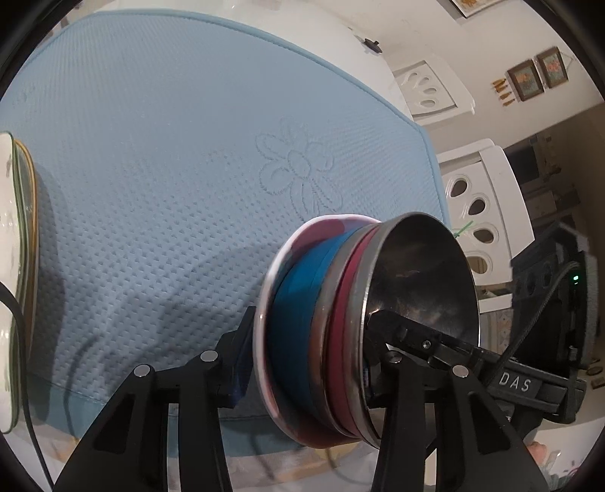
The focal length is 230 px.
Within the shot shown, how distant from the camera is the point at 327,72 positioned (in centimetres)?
24.5

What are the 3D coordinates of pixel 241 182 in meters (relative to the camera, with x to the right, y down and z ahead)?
(-0.039, -0.046, 0.146)

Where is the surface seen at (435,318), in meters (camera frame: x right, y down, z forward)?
(0.097, 0.048, 0.141)

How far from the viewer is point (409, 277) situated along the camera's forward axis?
14.6 centimetres

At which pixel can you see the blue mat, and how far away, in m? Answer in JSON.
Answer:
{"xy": [170, 151], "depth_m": 0.124}

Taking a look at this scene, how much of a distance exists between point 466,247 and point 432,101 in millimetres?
413

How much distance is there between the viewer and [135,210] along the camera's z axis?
4.15 inches

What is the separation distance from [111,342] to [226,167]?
0.128m

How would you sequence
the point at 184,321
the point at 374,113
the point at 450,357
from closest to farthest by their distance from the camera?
1. the point at 450,357
2. the point at 184,321
3. the point at 374,113

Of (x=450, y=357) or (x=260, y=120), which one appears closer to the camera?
(x=450, y=357)

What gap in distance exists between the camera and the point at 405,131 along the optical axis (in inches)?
12.14

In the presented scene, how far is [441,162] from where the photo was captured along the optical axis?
1.274 ft

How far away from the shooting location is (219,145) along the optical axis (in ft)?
0.472

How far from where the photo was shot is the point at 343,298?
84mm

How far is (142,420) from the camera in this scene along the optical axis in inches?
1.60

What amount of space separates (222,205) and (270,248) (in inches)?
1.59

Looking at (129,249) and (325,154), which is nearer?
(129,249)

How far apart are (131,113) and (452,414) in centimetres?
23.5
